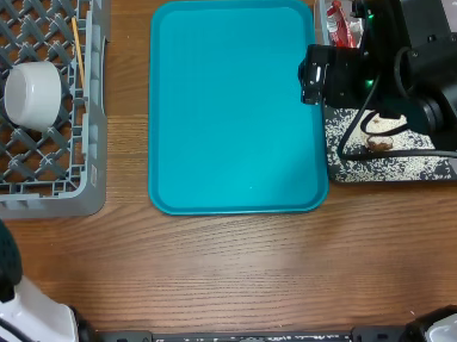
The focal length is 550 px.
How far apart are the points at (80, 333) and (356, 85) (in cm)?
46.0
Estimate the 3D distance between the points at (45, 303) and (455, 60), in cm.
51.1
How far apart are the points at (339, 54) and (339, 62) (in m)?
0.009
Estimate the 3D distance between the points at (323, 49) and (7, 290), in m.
0.403
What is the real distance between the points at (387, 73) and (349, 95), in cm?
7.1
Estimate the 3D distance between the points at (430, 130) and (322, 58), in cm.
19.1
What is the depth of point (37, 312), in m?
0.595
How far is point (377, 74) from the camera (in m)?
0.553
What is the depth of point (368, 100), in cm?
57.6
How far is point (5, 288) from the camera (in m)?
0.484
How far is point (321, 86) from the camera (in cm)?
61.1
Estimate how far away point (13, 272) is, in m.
0.497
